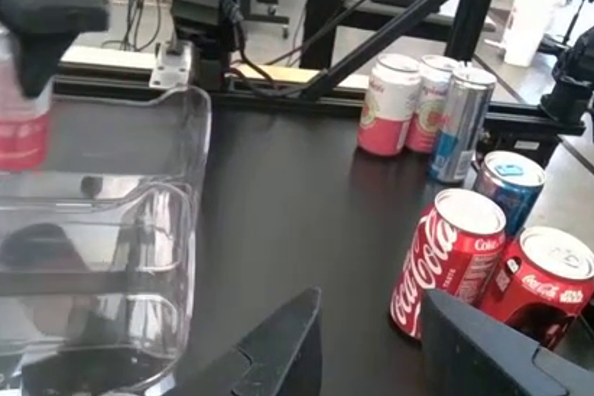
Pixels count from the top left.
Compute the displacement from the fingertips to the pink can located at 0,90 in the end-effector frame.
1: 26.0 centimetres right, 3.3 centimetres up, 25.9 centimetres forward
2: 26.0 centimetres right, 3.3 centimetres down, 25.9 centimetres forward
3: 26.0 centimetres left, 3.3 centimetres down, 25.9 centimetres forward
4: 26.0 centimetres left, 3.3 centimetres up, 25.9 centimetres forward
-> 4
